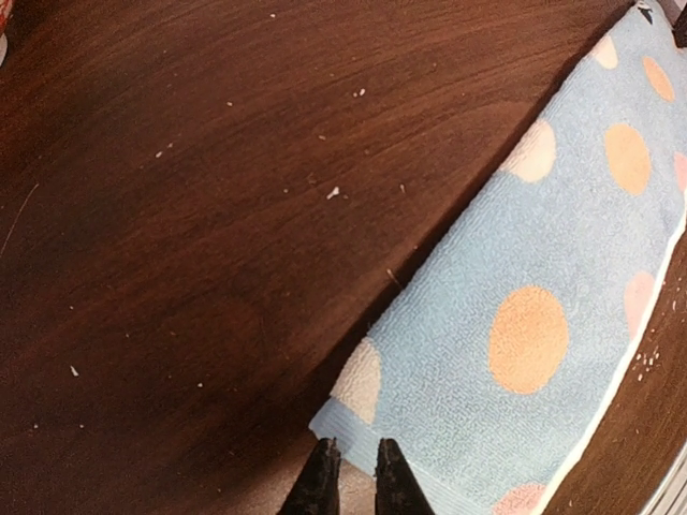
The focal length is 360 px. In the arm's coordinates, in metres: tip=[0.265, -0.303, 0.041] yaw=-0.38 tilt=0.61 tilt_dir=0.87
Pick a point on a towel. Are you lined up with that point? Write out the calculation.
Towel: pixel (490, 369)
Where the gripper would land if lowered vertically: (338, 427)
Offset right in the picture ≈ 0.063 m
Offset up in the picture ≈ 0.018 m
Picture right, in the arm's axes = (cos(yaw), sin(yaw)) = (cos(-0.38), sin(-0.38)) = (0.929, -0.371)
Picture up, in the arm's axes = (-sin(yaw), cos(yaw)) = (0.371, 0.929)
Move = offset right * picture right + offset up * picture up = 0.063 * (0.929, -0.371) + 0.018 * (0.371, 0.929) = (0.065, -0.007) m
New position = tip + move = (0.265, -0.303) + (0.065, -0.007) = (0.330, -0.310) m
Distance to move = sqrt(0.065^2 + (-0.007)^2) = 0.065 m
Lined up (within 0.02 m)? 0.065 >= 0.02, so no
